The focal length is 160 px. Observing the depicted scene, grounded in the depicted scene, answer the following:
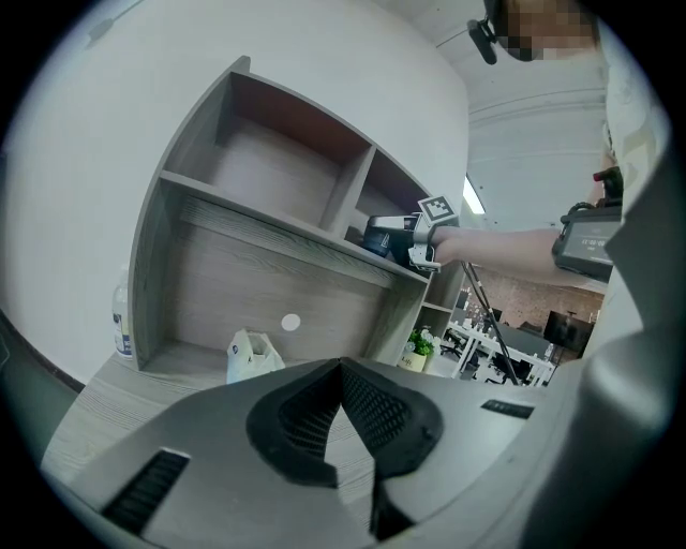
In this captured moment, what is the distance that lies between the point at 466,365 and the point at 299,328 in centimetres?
302.9

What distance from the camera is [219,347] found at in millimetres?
324

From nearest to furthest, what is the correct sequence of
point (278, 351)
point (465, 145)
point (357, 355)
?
point (278, 351)
point (357, 355)
point (465, 145)

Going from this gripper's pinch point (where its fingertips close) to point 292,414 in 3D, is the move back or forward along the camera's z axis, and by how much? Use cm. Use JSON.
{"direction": "back", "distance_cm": 5.7}

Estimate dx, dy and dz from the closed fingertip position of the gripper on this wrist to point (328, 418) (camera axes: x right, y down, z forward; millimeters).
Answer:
(-18, 37, -30)

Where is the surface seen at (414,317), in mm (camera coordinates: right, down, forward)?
(207, 131, 447)

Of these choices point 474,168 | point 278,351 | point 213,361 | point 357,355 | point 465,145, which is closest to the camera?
point 213,361

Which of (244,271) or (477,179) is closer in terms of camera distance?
(244,271)

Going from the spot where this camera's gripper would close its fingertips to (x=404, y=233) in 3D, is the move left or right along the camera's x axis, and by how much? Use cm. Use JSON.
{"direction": "right", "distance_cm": 11.9}

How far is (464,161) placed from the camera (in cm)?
70.2

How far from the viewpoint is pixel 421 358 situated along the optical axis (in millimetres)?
556

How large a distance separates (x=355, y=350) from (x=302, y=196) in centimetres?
51.0

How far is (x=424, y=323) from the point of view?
2.159 feet

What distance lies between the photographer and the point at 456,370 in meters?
2.09

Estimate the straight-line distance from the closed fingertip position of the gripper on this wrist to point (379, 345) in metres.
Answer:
0.47

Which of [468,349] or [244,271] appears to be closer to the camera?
[244,271]

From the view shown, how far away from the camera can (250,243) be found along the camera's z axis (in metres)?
0.32

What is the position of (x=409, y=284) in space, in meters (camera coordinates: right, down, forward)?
(0.209, 0.034, 0.492)

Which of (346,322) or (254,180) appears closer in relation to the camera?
(254,180)

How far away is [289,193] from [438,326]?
2.336ft

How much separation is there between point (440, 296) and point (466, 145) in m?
0.97

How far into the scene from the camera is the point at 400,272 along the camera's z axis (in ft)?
1.35

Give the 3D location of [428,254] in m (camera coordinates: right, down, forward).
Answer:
(0.169, -0.039, 0.303)

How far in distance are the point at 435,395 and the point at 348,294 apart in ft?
1.39

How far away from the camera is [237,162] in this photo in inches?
10.76

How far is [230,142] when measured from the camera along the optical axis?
9.95 inches

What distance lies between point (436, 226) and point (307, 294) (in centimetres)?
34.1
